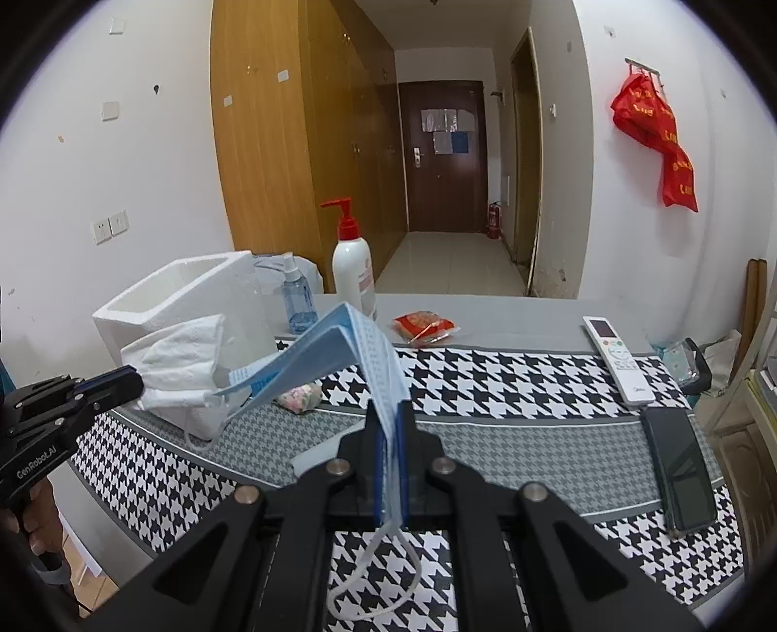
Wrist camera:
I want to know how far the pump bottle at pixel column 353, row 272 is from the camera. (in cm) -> Looks like 36.3 cm.
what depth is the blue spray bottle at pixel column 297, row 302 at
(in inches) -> The blue spray bottle at pixel column 297, row 302 sits about 17.3 in away.
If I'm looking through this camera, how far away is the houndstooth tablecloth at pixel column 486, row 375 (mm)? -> It's 346 mm away.
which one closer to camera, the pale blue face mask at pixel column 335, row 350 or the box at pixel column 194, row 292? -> The pale blue face mask, I think.
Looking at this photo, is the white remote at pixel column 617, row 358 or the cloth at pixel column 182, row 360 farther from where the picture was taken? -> I'd go with the white remote.
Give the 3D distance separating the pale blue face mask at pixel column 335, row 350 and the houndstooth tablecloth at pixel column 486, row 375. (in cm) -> 26.4 cm
